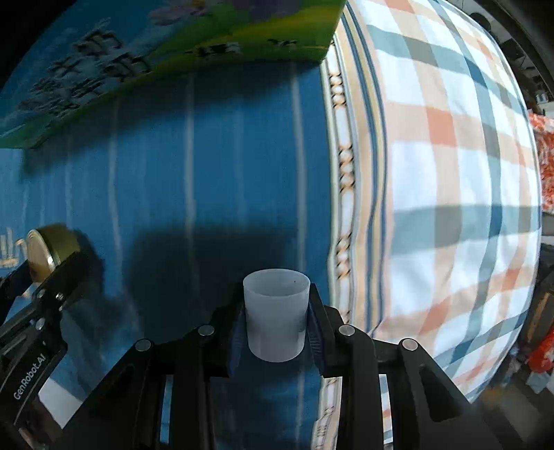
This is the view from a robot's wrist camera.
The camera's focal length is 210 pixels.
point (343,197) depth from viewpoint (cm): 10
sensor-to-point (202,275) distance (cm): 10
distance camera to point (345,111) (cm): 9
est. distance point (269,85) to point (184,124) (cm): 5
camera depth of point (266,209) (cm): 10
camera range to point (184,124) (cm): 9
